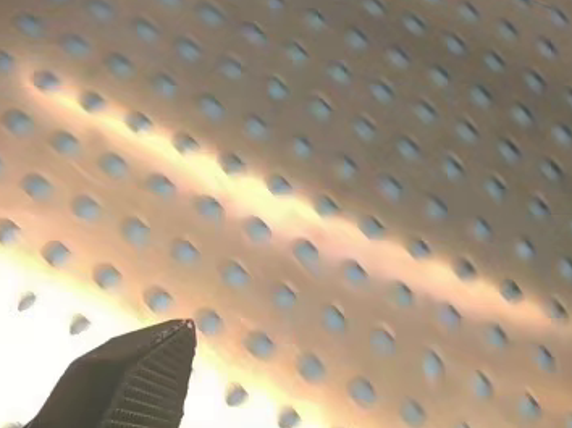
Would the point at 564,73 be farther from the viewpoint than the point at 349,357?
=> yes
Work out whether the point at 196,16 or the point at 412,325 is the more distant one.
=> the point at 196,16
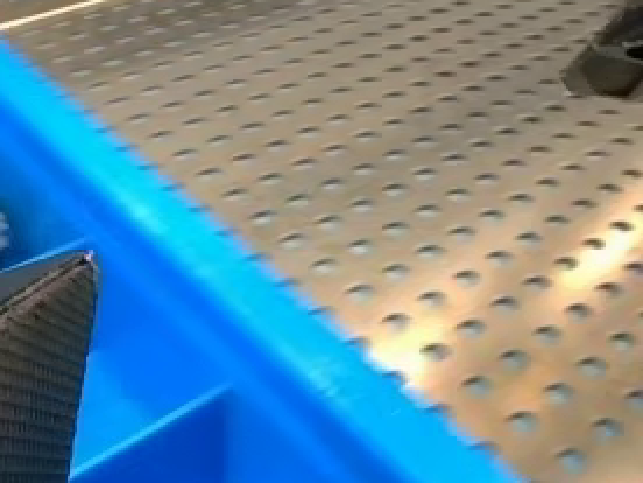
Would the point at 61,479 be farther from the viewpoint than the point at 334,145?
=> no
Work out whether the point at 443,206 or the point at 71,215 is the more distant one.
=> the point at 443,206
